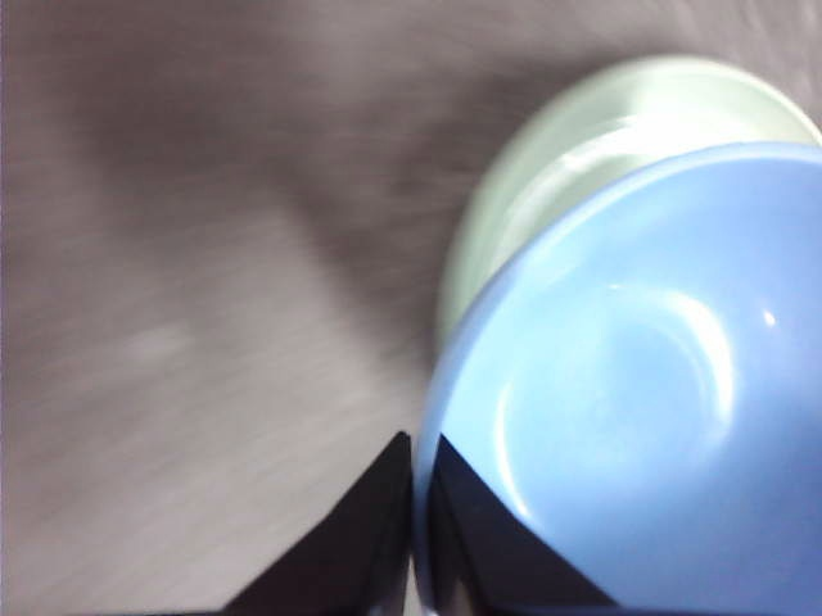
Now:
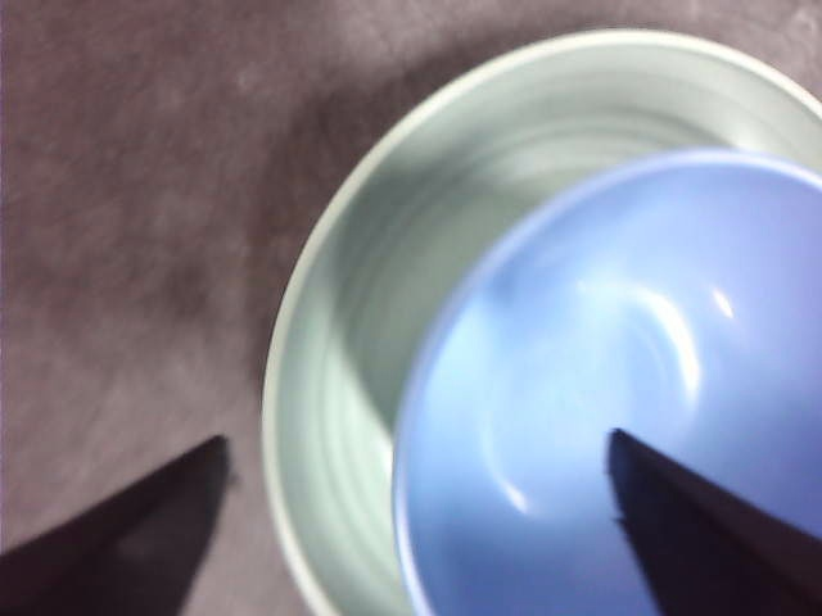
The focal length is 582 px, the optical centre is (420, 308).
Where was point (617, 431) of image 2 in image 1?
on the gripper
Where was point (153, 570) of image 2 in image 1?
on the gripper
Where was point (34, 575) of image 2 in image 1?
on the gripper
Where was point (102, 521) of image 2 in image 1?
on the gripper
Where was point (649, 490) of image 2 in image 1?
on the gripper
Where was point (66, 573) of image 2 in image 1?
on the gripper
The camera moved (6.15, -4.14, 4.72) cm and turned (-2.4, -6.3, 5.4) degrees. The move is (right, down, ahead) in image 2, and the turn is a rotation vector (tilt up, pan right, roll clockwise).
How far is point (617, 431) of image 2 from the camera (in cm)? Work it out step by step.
Same point in image 1: it moves with the camera, so can't triangulate
Estimated depth ≈ 12.0 cm
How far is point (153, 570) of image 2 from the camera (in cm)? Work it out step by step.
Same point in image 1: it moves with the camera, so can't triangulate
Estimated depth ≈ 9.4 cm
